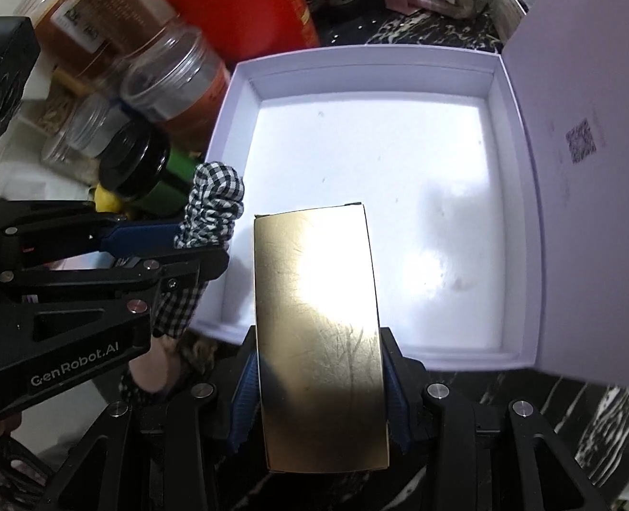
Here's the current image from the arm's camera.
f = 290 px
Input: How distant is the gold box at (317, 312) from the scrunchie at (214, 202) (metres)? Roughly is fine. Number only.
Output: 0.08
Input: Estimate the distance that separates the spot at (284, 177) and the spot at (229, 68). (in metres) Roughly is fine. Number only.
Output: 0.12
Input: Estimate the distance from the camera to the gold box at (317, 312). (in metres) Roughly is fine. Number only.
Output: 0.10
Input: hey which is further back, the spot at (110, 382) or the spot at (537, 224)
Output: spot at (110, 382)
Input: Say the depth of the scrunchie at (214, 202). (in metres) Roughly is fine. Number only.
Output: 0.14
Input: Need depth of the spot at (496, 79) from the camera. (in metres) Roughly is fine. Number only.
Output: 0.17
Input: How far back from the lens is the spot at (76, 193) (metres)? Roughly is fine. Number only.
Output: 0.26
